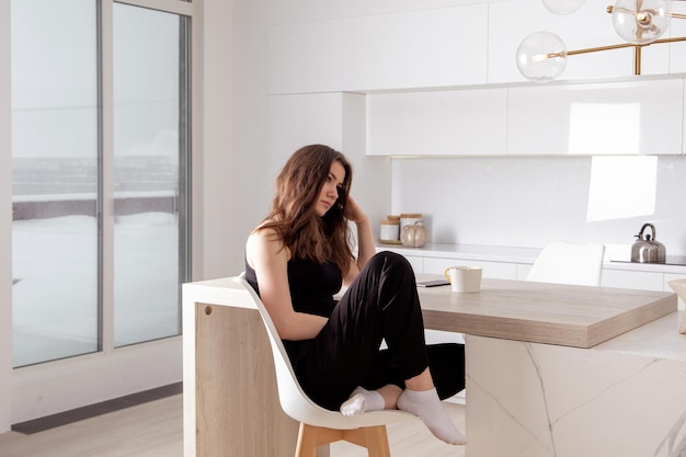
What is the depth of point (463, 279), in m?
3.053
